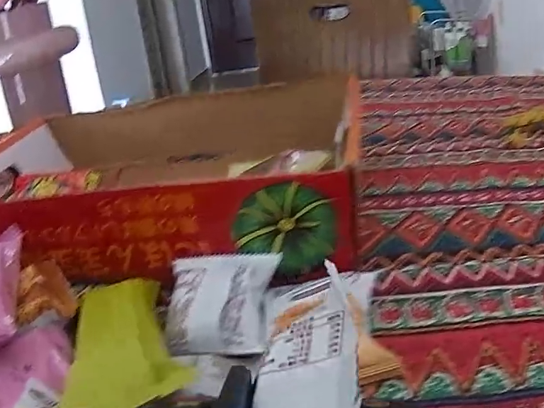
Operator: In the real world, how wide is the white packet near (x=214, y=314)? Reply in plain English.
Robot: The white packet near (x=214, y=314): about 49 mm.
Operator: Checking: how far is the box near (x=179, y=205) from my camera right now? Reply in plain English.
Robot: About 283 mm.
